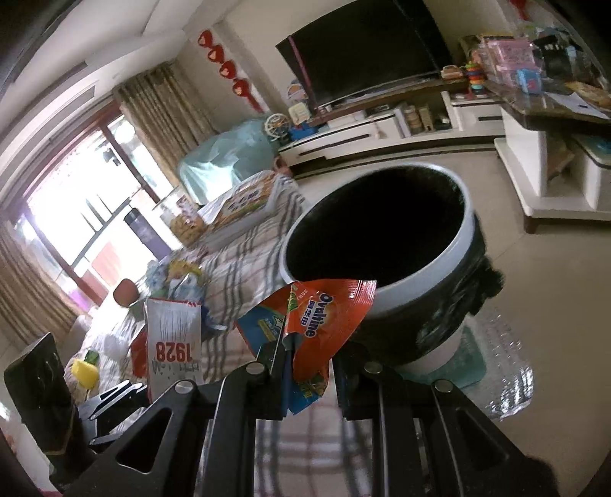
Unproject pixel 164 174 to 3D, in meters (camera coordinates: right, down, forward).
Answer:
(-1.583, -0.947, 2.052)

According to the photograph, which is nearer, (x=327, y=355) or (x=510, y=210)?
(x=327, y=355)

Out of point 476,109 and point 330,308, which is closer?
point 330,308

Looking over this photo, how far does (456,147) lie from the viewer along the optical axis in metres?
1.154

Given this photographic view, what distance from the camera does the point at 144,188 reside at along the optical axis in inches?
79.99

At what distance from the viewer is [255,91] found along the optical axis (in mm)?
1812

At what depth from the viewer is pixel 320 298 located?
122mm

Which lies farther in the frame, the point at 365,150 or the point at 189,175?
the point at 189,175

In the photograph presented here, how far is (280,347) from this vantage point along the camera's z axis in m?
0.099

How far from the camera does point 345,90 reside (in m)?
1.399

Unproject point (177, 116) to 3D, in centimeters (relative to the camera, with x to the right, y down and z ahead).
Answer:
(-154.1, -168.1, 201.0)

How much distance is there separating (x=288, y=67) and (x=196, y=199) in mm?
1640

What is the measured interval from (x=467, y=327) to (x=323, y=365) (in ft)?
1.044

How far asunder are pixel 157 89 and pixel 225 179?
1.616 metres

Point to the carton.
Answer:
[174,344]

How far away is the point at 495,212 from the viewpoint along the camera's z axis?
0.718 m

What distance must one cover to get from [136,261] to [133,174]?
1363mm

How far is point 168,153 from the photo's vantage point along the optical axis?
2.038m
